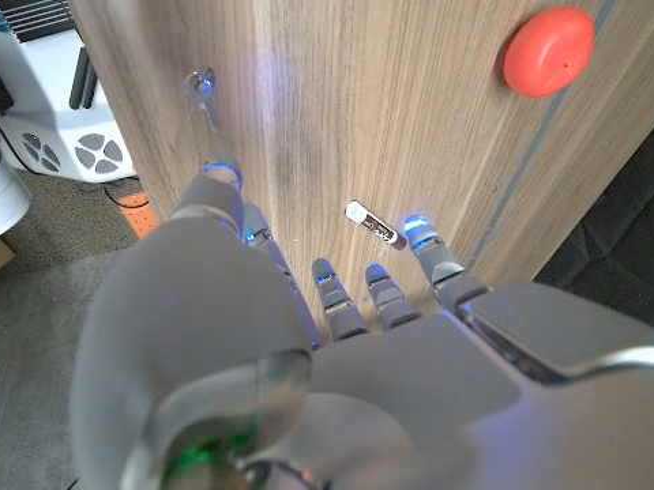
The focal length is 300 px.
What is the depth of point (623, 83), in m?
0.381
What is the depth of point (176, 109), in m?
0.225
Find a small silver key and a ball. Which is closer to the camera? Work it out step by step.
Small silver key: at (203, 93), depth ≈ 22.2 cm
Ball: at (547, 49), depth ≈ 25.6 cm
Compare the depths: 22.2 < 25.6
Answer: small silver key
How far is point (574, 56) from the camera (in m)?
0.258
